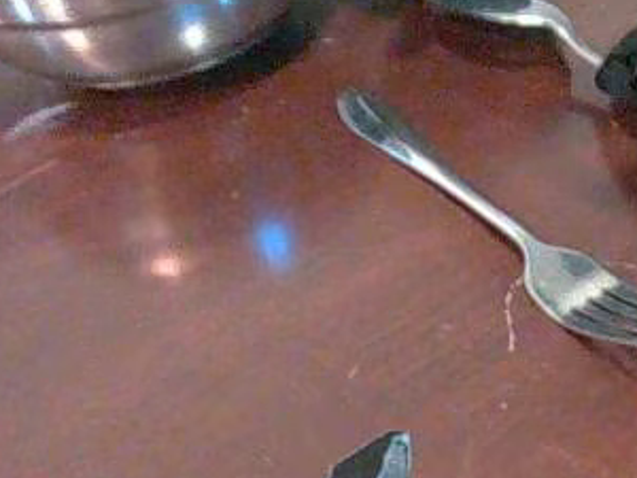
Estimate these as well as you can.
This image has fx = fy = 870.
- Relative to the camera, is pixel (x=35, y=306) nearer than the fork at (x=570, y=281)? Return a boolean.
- false
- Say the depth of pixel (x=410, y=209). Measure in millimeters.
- I'd say 304 millimeters.
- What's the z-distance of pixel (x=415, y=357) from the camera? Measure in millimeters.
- Pixel (x=415, y=357) sits about 251 millimeters away.
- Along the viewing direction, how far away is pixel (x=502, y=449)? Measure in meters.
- Approximately 0.221 meters.
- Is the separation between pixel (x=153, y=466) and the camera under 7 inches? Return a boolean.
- false
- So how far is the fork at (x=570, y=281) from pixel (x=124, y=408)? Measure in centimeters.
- I get 13.8 centimeters.
